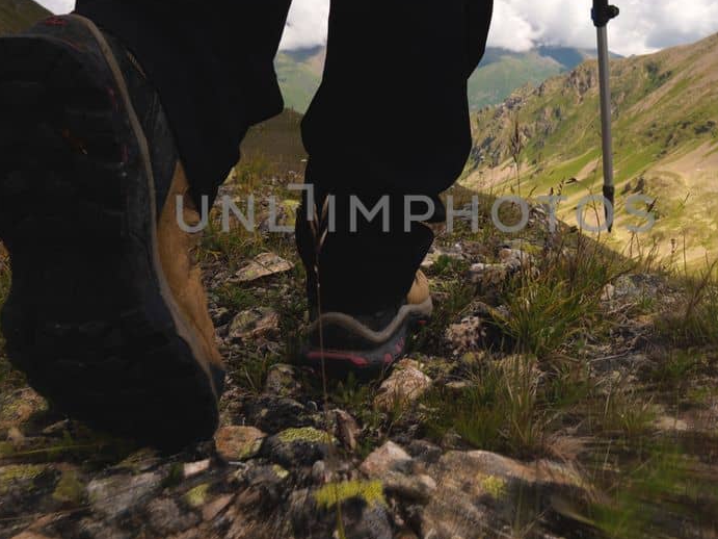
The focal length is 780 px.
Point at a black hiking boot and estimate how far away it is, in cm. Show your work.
Pixel: (87, 229)
Endpoints: (21, 32), (161, 445)
Size in the image = √((161 − 21)² + (445 − 32)²) = 436 px
Actual size ≈ 28.0 cm
Distance from the camera = focal length × actual size / size in the image = 780 × 28.0 / 436 = 50.1 cm
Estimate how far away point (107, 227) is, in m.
0.499
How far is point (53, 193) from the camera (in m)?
0.496
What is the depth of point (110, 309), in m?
0.500
